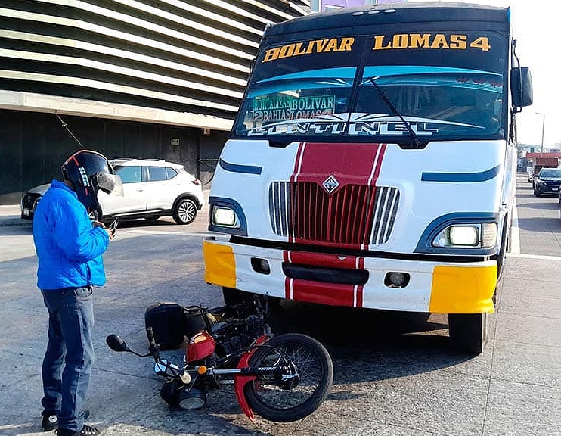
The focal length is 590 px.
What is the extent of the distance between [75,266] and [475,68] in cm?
362

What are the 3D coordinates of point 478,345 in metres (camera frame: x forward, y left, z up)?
(5.03, -1.67, -1.07)

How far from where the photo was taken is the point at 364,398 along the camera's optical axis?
425 centimetres

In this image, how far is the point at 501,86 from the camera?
499cm

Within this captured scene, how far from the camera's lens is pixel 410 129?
4.80 metres

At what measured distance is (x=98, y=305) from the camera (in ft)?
21.8

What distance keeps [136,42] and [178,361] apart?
17852 millimetres

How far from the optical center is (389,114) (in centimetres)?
497

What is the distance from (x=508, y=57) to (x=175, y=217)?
11.4 metres

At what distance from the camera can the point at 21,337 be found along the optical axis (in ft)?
18.3

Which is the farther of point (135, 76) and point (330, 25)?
point (135, 76)

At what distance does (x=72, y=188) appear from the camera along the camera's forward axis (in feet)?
11.7

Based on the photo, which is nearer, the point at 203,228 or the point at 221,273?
the point at 221,273

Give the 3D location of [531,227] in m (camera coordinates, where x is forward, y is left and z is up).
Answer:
(16.33, -6.88, -0.26)

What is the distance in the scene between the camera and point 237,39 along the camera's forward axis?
25.1 meters

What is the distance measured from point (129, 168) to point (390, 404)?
11.6 meters

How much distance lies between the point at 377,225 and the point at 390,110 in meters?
1.15

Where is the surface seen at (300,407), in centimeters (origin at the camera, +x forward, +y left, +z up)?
(377, -13, -120)

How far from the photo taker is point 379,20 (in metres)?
5.47

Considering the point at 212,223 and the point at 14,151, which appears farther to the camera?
the point at 14,151

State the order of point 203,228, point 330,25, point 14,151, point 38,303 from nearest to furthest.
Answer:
1. point 330,25
2. point 38,303
3. point 203,228
4. point 14,151

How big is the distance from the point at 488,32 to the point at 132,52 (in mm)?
17539

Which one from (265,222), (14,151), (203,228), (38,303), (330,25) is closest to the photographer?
(265,222)
